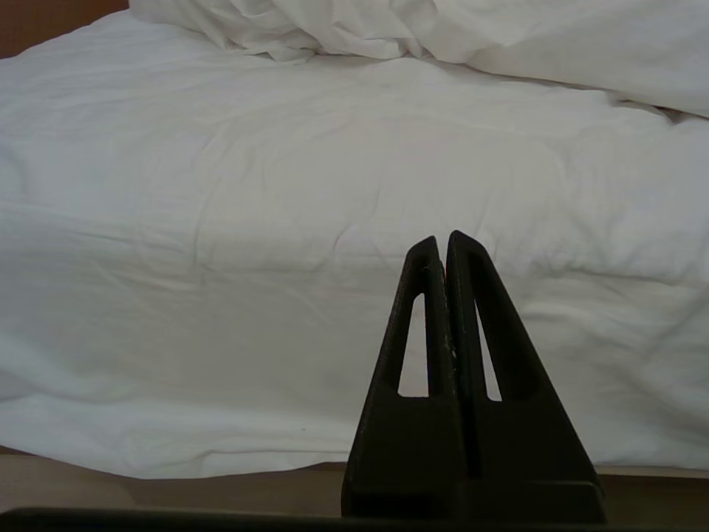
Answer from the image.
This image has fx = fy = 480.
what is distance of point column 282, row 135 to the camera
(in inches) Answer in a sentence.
Along the camera's viewing axis, point column 282, row 135 is 17 in out.
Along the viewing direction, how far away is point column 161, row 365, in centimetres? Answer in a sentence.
Relative to the camera, point column 161, row 365 sits at a depth of 47 cm.
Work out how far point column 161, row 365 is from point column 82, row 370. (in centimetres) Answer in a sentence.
The vector from point column 161, row 365 to point column 82, row 370 has a length of 9 cm.
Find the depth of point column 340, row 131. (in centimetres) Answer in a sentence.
Point column 340, row 131 appears at a camera distance of 44 cm.
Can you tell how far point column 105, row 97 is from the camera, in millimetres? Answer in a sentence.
The camera is separated from point column 105, row 97 by 508 mm.
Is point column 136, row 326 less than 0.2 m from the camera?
nope
